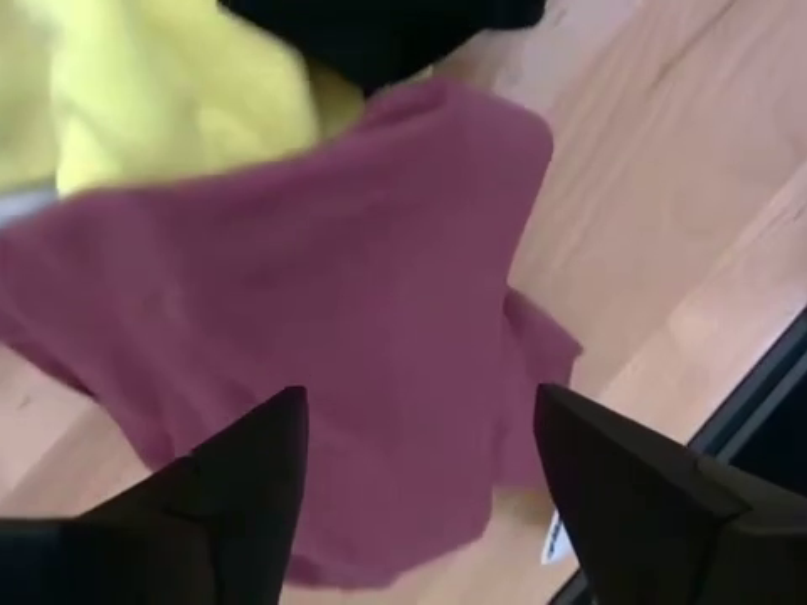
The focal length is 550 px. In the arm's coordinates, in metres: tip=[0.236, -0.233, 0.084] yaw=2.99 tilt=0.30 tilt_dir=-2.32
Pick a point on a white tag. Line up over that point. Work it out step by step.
White tag: at (555, 547)
Where the gripper would land: (353, 334)
Error right in the image: about 0.081 m
Error up in the image: about -0.089 m
Image right, in the arm's axes = (cos(yaw), sin(yaw)) = (cos(2.99), sin(2.99)) = (-0.989, 0.151)
Image up, in the arm's axes = (-sin(yaw), cos(yaw)) = (-0.151, -0.989)
Move = error right * image right + error up * image up = 0.081 * (-0.989, 0.151) + (-0.089) * (-0.151, -0.989) = (-0.067, 0.100) m
Target = tip + move = (0.236, -0.233) + (-0.067, 0.100) = (0.169, -0.133) m
Distance to move = sqrt((-0.067)^2 + 0.100^2) = 0.120 m
Lined up already (within 0.02 m)? 0.120 >= 0.02, so no
